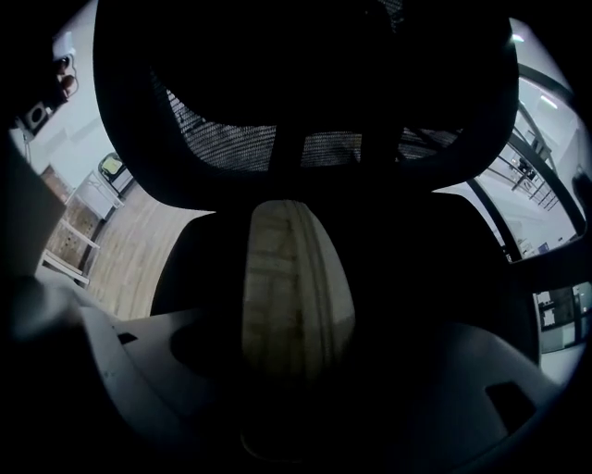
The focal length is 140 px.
Operator: For this image, determine the depth of the spot at <174, 212>. Report lengths in inches.
Robot: 41.6
Operator: Pick the farther one: the spot at <167, 218> or the spot at <163, 244>.
Robot: spot at <167, 218>
Operator: Where along the depth axis is the spot at <178, 230>, counting from the camera? Report lengths in inches.
Robot: 36.3
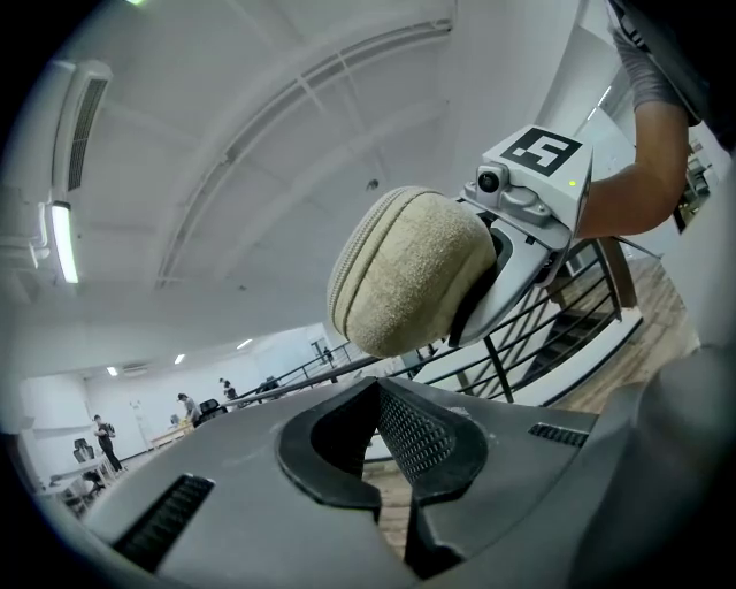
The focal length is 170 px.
Operator: For this image, determine the depth of the spot at <320, 135>. Report lengths in inches.
Robot: 82.1
Operator: Pick the farther one: the spot at <322, 165> or the spot at <245, 174>.
Robot: spot at <322, 165>
Operator: Where along the depth axis is the spot at <227, 241>, counting from the camera? Report lengths in inches.
Robot: 112.4
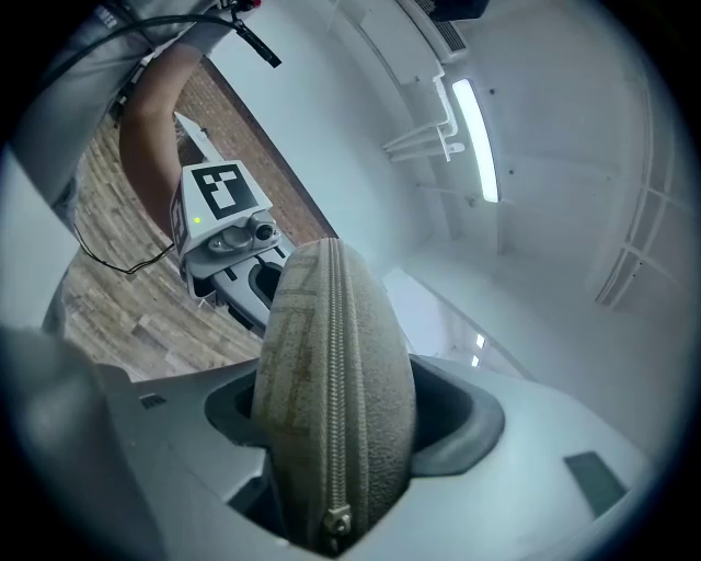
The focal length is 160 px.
Operator: For this image, determine the depth of the spot at <486, 214>. Report lengths in inches.
Robot: 82.1
Operator: Where along the depth axis is the spot at <438, 157>, counting from the camera? Report lengths in inches.
Robot: 85.1
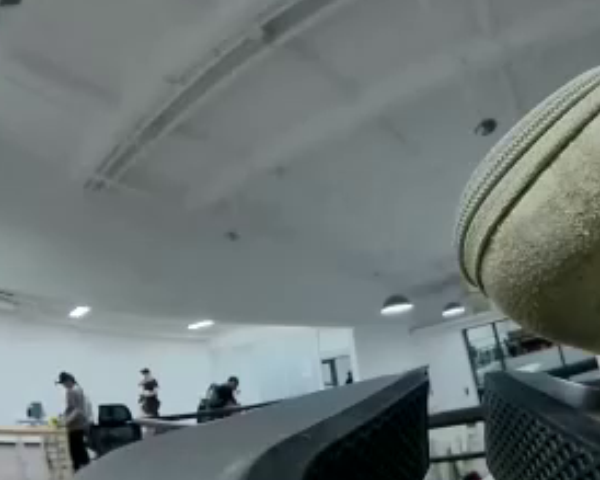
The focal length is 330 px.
Operator: For this image, determine the depth of the spot at <266, 101>. Report lengths in inches.
Robot: 142.5
Operator: Where along the depth axis is the spot at <220, 143>, counting from the camera? Report lengths in inches.
Robot: 166.7
